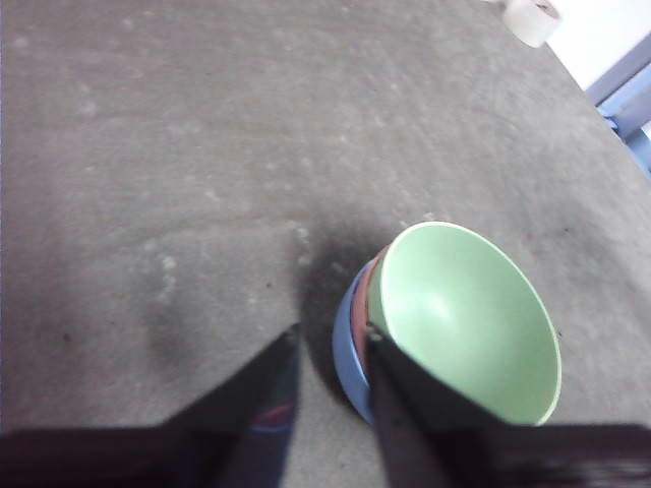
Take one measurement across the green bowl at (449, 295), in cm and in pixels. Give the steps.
Real size ≈ 15.1 cm
Opposite edges: (385, 254), (560, 378)
Apparent size = √((560 − 385)² + (378 − 254)²) = 214 px
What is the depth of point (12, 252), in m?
0.306
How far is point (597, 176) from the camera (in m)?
0.768
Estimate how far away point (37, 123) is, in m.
0.363
